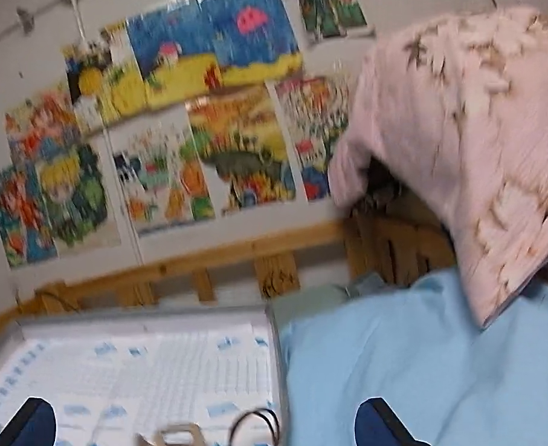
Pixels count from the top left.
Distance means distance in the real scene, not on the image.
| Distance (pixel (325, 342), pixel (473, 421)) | 19.3 cm. |
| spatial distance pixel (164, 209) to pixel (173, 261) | 16.7 cm. |
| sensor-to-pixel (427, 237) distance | 66.6 cm. |
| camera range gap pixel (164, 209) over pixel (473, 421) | 95.6 cm. |
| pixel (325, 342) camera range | 35.1 cm. |
